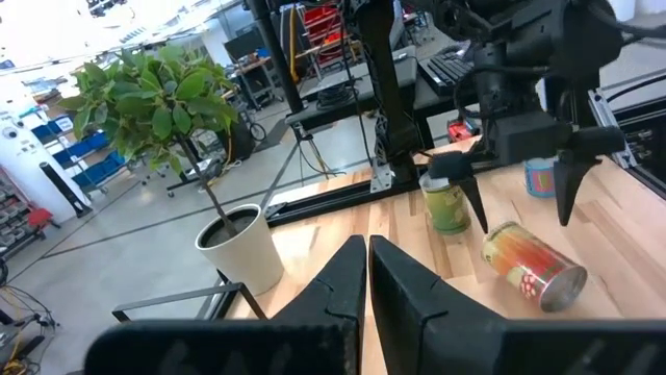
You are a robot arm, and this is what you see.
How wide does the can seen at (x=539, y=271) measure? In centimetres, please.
About 6.5 centimetres.
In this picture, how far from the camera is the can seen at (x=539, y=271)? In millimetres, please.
About 386 millimetres.
